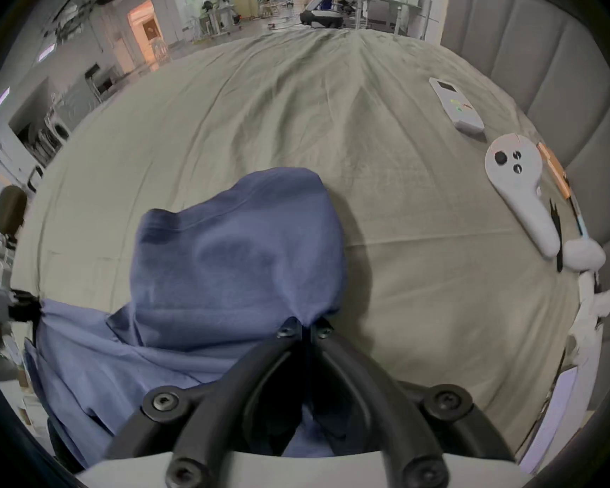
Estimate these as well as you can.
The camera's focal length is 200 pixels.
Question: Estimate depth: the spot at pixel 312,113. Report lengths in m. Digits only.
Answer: 0.179

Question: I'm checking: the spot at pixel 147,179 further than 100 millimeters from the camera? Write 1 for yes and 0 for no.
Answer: 1

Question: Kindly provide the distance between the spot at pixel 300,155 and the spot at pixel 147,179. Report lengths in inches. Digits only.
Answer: 6.7

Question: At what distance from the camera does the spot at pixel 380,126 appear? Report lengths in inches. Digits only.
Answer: 6.6

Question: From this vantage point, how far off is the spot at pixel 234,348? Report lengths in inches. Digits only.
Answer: 4.1

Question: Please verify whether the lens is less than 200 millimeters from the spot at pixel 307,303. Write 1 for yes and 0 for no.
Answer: 1

